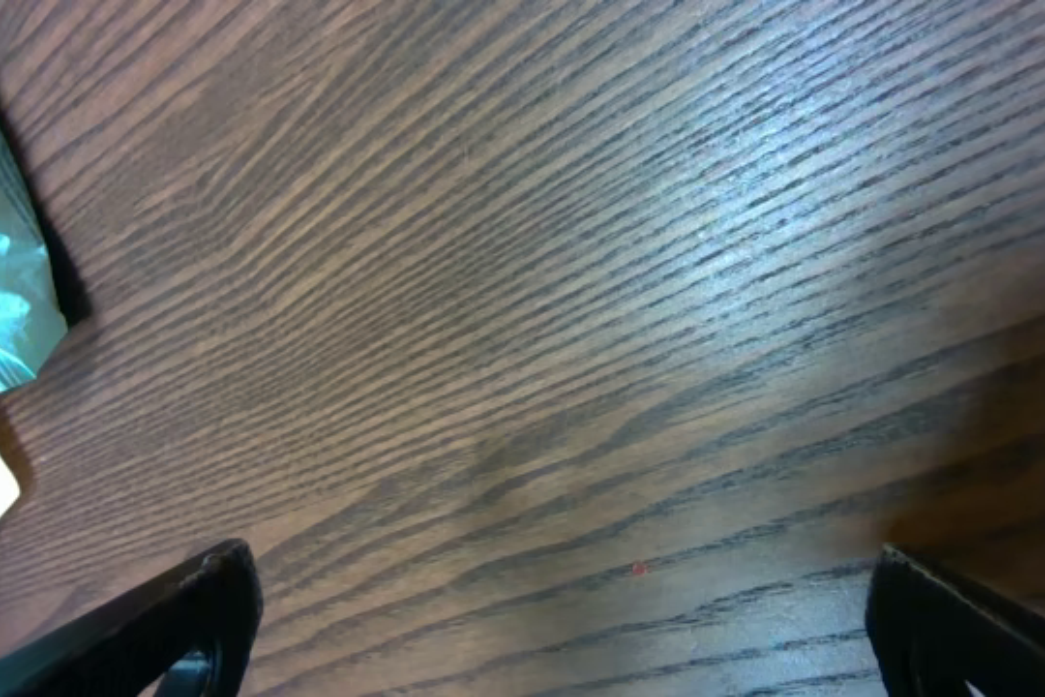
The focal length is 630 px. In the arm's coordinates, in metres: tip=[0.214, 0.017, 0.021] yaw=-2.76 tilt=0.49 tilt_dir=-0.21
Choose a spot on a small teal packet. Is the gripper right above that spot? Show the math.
Small teal packet: at (6, 320)
Going straight down, the gripper lands at: (627, 498)
Error right in the image ≈ -0.181 m
Error up in the image ≈ 0.027 m
Image right, in the arm's axes = (cos(yaw), sin(yaw)) = (cos(-2.76), sin(-2.76)) = (-0.928, -0.372)
Image up, in the arm's axes = (-sin(yaw), cos(yaw)) = (0.372, -0.928)
Move = error right × image right + error up × image up = -0.181 × (-0.928, -0.372) + 0.027 × (0.372, -0.928) = (0.178, 0.042) m
New position = tip + move = (0.214, 0.017) + (0.178, 0.042) = (0.392, 0.059) m
Length of the move = √(0.178² + 0.042²) = 0.183 m
Lined up (within 0.02 m)? 0.183 ≥ 0.02, so no
